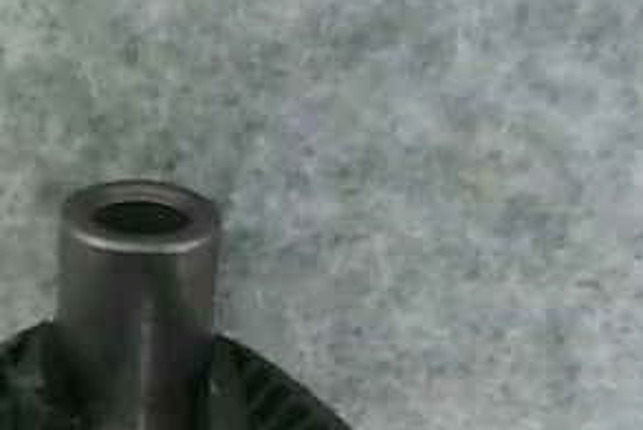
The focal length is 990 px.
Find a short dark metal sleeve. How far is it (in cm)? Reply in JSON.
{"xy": [135, 303], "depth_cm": 11.2}
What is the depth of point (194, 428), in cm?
12.4
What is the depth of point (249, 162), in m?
0.13
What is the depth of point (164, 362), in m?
0.12
